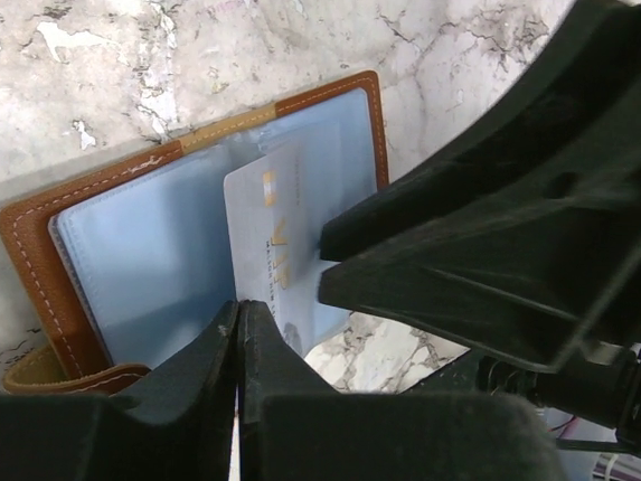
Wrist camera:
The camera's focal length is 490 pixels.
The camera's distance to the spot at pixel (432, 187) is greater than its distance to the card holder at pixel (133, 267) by 40 millimeters.
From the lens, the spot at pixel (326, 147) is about 192 millimeters away.
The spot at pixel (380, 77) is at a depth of 224 millimeters.
